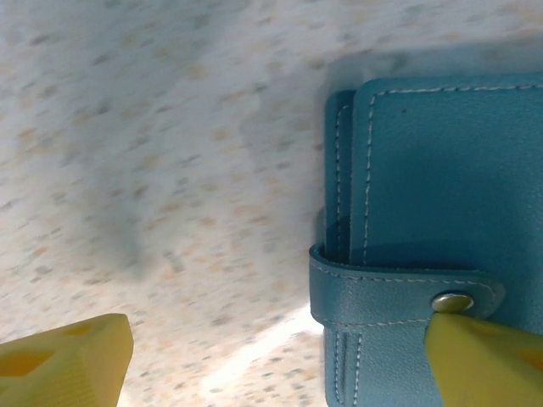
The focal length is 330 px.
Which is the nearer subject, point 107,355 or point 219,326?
point 107,355

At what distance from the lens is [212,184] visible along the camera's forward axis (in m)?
0.10

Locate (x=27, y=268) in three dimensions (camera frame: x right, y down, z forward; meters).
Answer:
(-0.083, 0.021, 0.111)

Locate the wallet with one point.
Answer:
(424, 195)

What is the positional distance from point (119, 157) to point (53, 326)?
0.229ft

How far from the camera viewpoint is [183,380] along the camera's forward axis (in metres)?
0.12

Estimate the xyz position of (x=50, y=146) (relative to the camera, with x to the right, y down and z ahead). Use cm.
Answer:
(-6.6, -1.8, 9.8)

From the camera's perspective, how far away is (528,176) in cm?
7.9

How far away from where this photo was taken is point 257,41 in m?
0.09

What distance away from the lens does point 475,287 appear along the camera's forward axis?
0.08 meters

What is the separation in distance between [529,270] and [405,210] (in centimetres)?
3.6

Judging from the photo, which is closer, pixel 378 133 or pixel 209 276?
pixel 378 133

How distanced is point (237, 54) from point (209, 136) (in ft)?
0.07

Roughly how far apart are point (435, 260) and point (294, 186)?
42 mm

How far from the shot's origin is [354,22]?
0.08 metres

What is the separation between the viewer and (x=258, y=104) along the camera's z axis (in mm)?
89

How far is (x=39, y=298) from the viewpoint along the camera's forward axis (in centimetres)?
11.5
